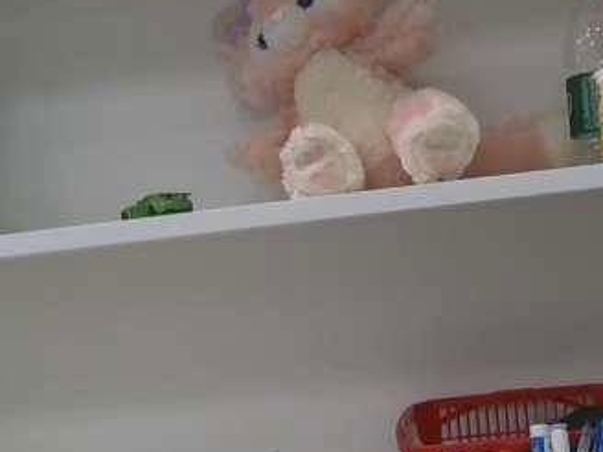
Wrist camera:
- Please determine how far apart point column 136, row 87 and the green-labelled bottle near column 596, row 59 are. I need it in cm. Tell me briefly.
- From point column 136, row 87 to the green-labelled bottle near column 596, row 59 it is 50.1 cm.
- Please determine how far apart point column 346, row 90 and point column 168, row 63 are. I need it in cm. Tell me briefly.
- From point column 346, row 90 to point column 168, row 63 it is 25.1 cm.
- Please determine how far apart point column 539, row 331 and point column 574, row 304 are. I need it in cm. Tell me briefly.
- From point column 539, row 331 to point column 574, row 304 it is 5.0 cm.
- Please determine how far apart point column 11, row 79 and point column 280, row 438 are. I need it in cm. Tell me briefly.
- From point column 11, row 79 to point column 280, row 438 it is 50.9 cm.
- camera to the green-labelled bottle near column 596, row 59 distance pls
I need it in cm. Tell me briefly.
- In camera coordinates, the green-labelled bottle near column 596, row 59 has a depth of 63.0 cm.
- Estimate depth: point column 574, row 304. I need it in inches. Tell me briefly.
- From the viewpoint of this photo, point column 574, row 304 is 30.3 in away.
